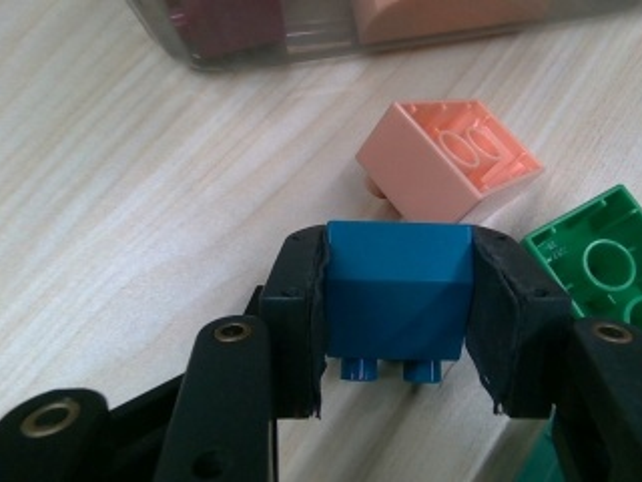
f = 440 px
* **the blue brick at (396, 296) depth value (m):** 0.083
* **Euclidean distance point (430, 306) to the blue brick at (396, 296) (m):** 0.007
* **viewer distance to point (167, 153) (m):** 0.143
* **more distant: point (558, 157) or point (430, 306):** point (558, 157)
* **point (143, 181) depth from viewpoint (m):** 0.140
